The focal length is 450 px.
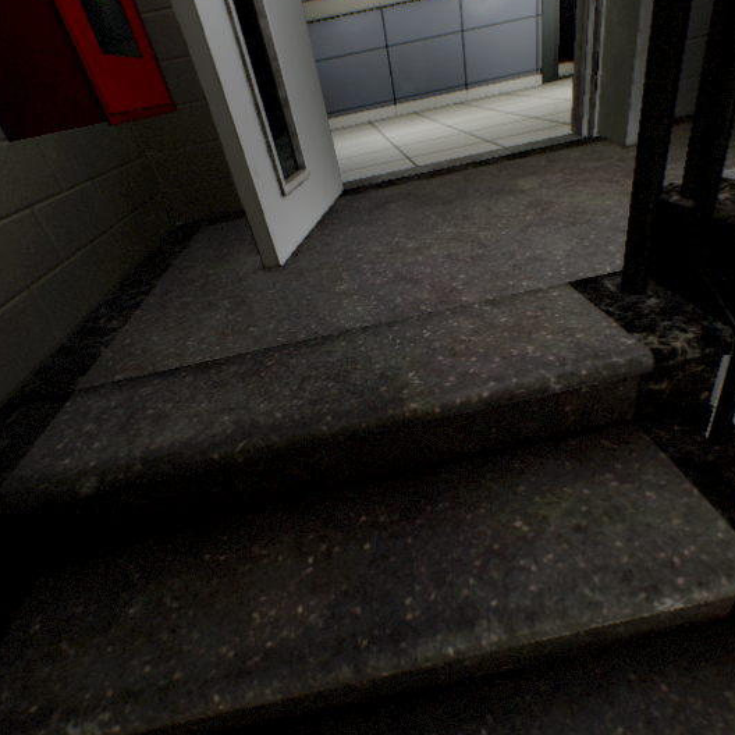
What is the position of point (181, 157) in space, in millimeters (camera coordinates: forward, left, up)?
(2155, 882, 1005)

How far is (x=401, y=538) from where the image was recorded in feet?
2.51

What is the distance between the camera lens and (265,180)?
1397 mm

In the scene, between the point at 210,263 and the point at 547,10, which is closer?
the point at 210,263

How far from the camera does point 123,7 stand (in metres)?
1.51

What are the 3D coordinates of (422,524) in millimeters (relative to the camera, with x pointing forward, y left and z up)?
(780, -98, -272)

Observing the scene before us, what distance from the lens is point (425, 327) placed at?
981 millimetres

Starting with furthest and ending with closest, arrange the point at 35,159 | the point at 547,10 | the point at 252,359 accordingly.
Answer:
the point at 547,10 → the point at 35,159 → the point at 252,359

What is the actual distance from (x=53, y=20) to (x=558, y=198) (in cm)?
154

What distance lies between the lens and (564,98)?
363 centimetres

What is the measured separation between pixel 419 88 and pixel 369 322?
486 centimetres

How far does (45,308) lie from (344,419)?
1.01 m

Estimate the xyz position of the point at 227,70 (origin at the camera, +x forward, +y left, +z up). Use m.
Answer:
(1.22, 0.38, 0.81)

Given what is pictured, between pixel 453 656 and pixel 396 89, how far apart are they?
5.46 m

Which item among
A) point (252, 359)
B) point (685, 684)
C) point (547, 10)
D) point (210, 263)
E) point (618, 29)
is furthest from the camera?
point (547, 10)

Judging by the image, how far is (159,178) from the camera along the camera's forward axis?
2.20 meters

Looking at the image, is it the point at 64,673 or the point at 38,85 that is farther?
the point at 38,85

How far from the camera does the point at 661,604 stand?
23.9 inches

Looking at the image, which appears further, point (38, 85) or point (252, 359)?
point (38, 85)

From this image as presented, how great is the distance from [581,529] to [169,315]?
1.19 metres

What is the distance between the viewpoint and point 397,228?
5.22 ft

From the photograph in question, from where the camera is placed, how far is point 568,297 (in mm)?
964

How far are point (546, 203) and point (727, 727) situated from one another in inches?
55.2
